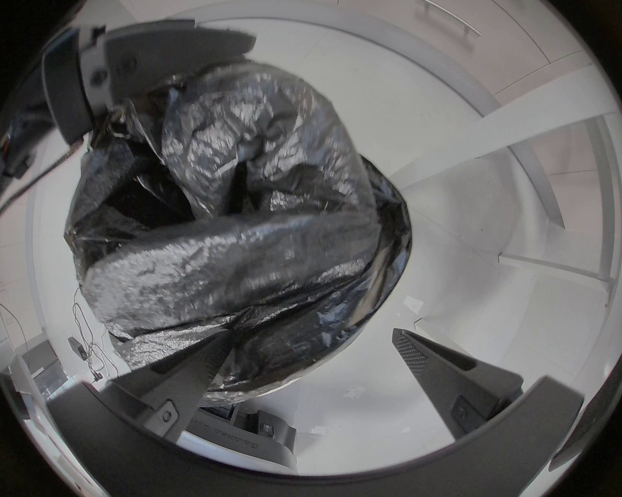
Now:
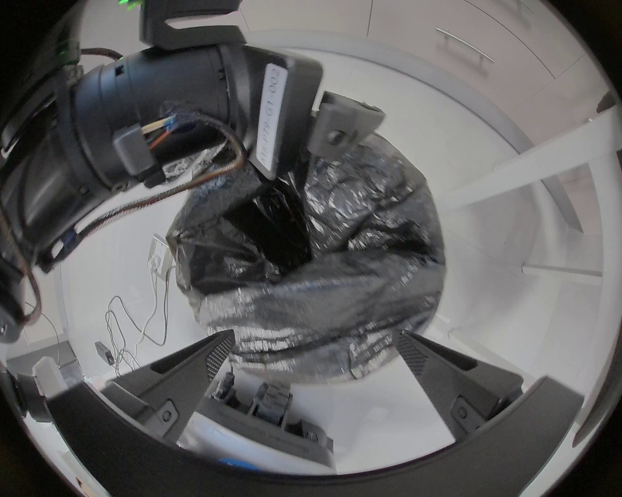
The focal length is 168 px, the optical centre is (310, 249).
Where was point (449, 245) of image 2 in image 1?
[417, 227]
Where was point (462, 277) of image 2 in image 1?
[431, 263]
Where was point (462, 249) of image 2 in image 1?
[432, 233]
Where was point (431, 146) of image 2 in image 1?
[401, 118]
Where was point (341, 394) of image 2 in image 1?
[302, 386]
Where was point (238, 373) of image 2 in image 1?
hidden
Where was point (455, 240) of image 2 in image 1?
[424, 222]
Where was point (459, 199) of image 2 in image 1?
[430, 177]
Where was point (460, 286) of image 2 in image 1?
[428, 273]
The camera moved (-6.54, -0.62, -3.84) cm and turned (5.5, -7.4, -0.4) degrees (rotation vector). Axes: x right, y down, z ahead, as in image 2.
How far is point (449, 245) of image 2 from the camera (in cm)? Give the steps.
Same point in image 1: (417, 227)
Lens distortion: too large to triangulate
Estimated depth ≈ 33.9 cm
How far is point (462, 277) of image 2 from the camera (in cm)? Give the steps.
Same point in image 1: (431, 263)
Lens distortion: too large to triangulate
Estimated depth ≈ 33.5 cm
